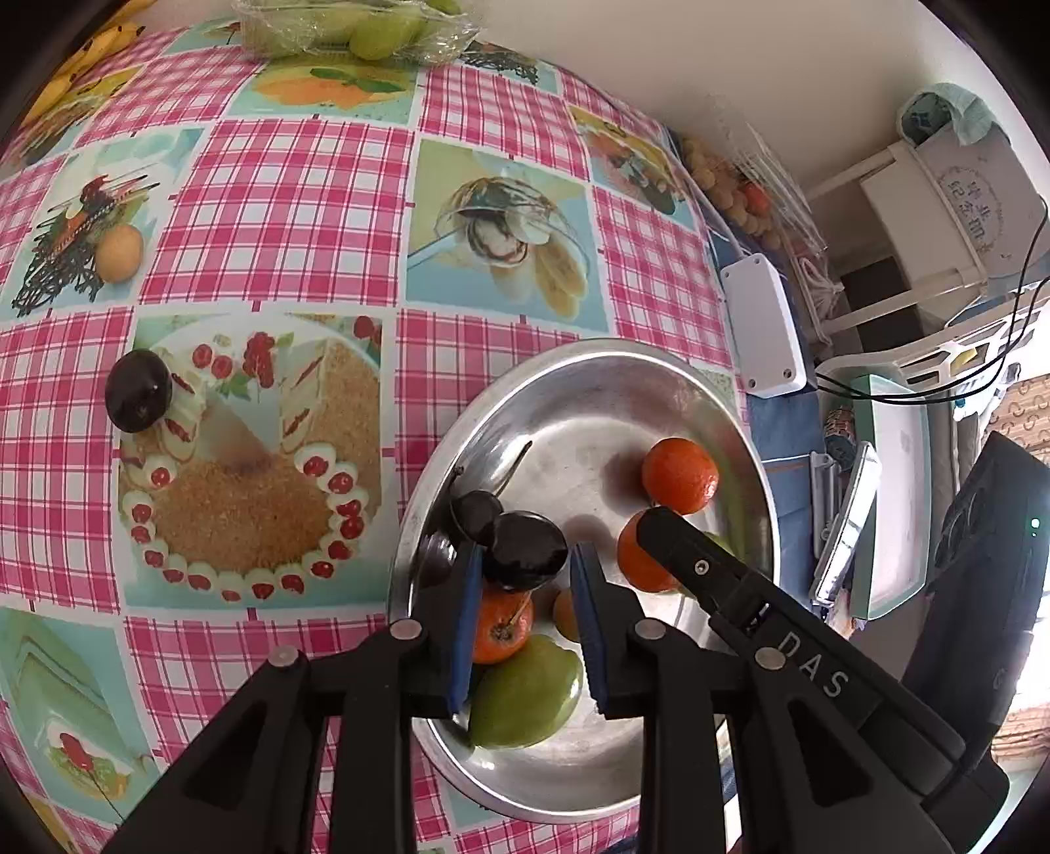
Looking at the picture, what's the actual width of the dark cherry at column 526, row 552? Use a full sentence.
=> Measured across, the dark cherry at column 526, row 552 comes to 2.3 cm.
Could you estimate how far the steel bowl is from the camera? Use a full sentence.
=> In this image, the depth of the steel bowl is roughly 19.5 cm.
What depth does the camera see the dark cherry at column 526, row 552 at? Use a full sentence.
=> Judging by eye, the dark cherry at column 526, row 552 is 11.7 cm from the camera.
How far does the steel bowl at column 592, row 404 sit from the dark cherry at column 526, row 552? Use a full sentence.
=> The dark cherry at column 526, row 552 and the steel bowl at column 592, row 404 sit about 10.0 cm from each other.
